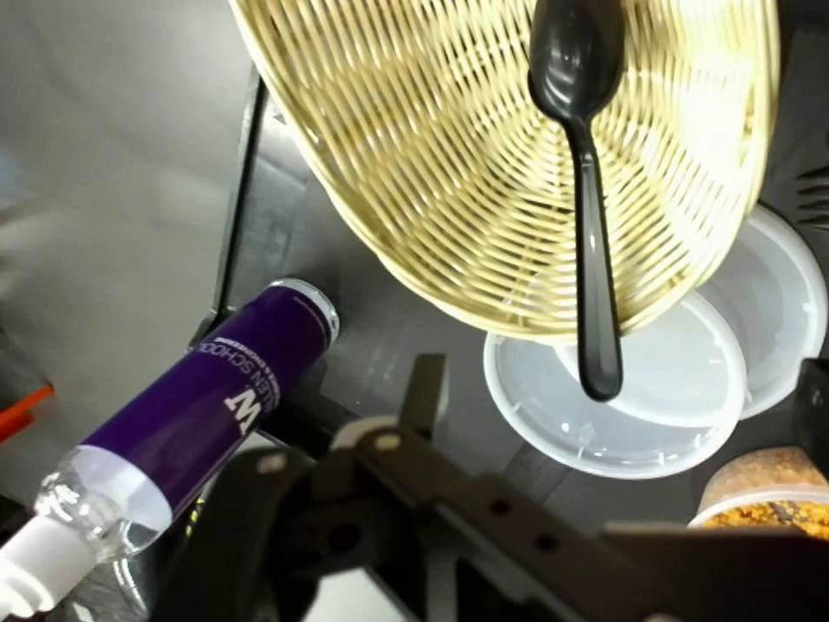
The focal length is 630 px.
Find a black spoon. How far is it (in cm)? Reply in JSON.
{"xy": [588, 199], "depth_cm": 21.7}
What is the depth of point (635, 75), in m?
0.233
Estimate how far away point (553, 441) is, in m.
0.329
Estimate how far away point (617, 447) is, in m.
0.321
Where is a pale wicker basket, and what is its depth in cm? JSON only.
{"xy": [471, 173], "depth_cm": 26.5}
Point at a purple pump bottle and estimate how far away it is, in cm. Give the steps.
Location: (222, 388)
Edge pixels: (111, 420), (186, 509)
Apparent span = √((186 − 111)² + (509 − 420)²) = 116 px
Real span ≈ 4.7 cm
Depth = focal length × real span ÷ apparent span = 630 × 4.7 ÷ 116 = 25.5 cm
